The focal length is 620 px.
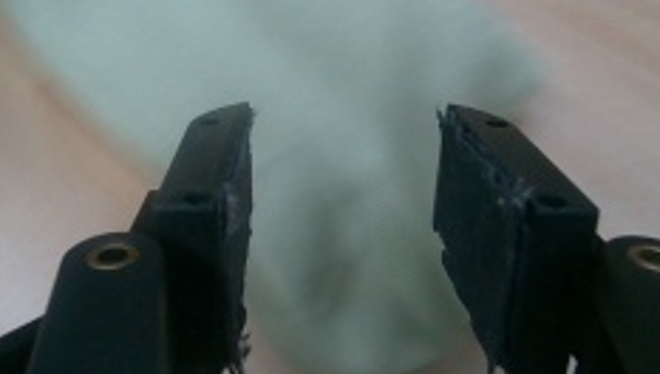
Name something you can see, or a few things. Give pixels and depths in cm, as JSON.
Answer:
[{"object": "cloth", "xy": [281, 46], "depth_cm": 17.4}]

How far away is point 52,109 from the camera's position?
0.558 feet

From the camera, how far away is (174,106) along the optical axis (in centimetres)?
16.9

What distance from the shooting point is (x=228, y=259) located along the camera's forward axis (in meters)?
0.075

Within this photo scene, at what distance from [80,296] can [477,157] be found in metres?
0.054

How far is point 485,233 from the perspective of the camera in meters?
0.084

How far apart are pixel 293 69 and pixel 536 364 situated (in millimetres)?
112

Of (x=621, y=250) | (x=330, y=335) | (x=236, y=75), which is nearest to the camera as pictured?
(x=621, y=250)

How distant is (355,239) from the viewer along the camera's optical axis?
0.154 m

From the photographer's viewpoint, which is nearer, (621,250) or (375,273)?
(621,250)

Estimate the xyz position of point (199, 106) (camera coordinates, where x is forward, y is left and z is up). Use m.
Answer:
(0.168, 0.036, 0.023)

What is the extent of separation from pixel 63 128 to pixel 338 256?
0.279 ft

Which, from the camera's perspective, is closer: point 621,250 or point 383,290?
point 621,250

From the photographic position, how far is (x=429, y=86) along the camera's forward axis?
6.61 inches

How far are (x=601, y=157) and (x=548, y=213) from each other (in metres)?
0.098

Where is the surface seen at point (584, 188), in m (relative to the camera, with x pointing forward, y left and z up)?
(0.156, -0.062, 0.000)

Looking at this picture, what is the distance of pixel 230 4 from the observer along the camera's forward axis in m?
0.180

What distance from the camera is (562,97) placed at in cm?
16.5
